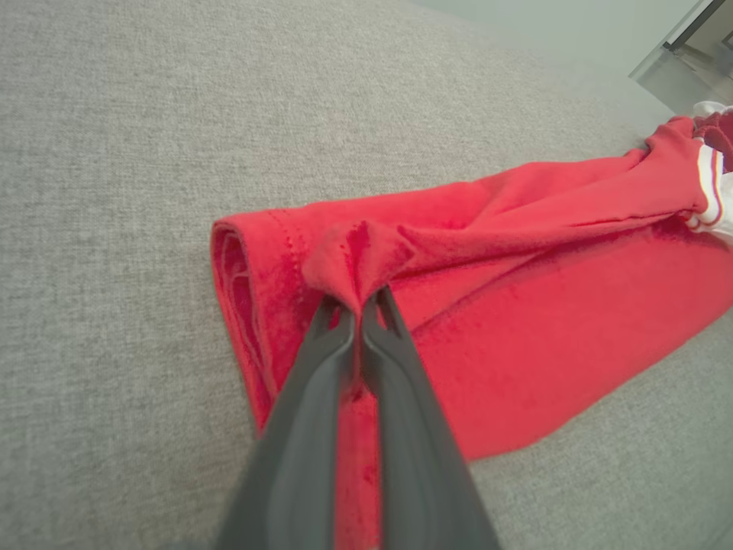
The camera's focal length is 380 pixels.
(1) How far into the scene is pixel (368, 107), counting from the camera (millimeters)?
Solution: 199 mm.
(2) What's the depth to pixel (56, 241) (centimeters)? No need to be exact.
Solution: 11 cm.
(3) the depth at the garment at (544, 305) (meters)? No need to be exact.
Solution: 0.18 m.
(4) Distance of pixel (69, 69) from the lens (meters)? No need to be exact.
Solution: 0.14 m.
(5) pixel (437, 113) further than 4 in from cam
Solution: Yep.
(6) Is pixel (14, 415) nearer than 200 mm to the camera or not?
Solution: Yep.
